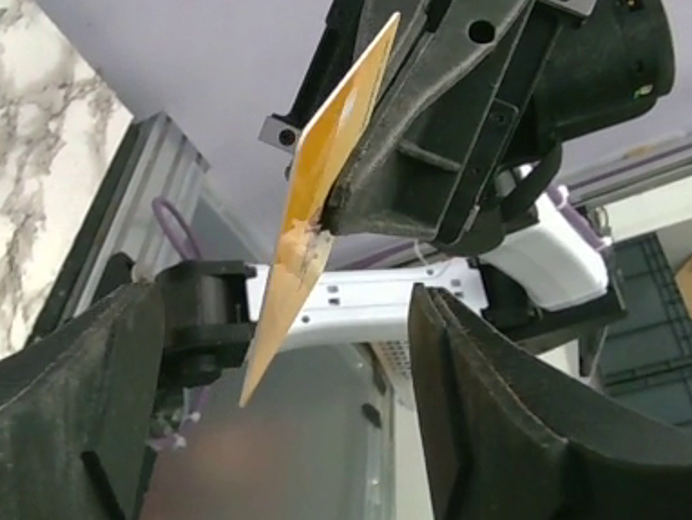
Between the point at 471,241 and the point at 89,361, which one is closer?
the point at 89,361

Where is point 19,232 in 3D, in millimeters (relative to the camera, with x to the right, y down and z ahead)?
(-262, -22, 556)

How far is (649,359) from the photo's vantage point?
101.38 inches

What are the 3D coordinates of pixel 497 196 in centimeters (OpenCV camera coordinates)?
(7.5, -3.2, 35.8)

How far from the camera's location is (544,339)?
573 mm

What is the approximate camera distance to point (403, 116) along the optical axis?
0.588 feet

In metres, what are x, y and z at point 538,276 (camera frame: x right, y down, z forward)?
(0.137, 0.011, 0.513)

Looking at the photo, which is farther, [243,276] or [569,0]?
[243,276]

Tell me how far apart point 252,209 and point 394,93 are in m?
0.709

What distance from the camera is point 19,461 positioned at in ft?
0.249

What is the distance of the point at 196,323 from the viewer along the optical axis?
1.696 ft

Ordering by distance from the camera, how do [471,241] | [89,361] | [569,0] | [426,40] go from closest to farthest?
[89,361], [426,40], [569,0], [471,241]

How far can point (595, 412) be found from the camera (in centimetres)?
8.3

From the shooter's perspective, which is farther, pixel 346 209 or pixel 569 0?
pixel 569 0

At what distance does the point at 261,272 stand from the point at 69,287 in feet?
0.550

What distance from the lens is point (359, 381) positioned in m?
1.045

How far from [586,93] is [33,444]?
270 mm

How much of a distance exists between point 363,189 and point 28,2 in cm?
60.9

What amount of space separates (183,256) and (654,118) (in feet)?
1.685

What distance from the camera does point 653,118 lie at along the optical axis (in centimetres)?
74.7

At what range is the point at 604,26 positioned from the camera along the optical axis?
28.4 cm

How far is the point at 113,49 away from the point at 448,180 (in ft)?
1.969

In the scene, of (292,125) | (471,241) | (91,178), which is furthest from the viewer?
(91,178)
